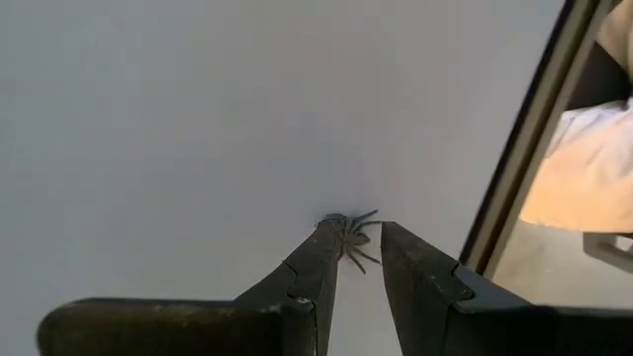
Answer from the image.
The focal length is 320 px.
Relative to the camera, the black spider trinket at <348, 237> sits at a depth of 6.2 in.
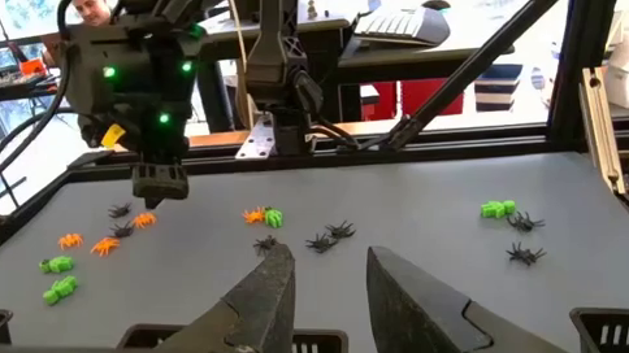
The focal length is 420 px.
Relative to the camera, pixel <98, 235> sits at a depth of 19.9 in.
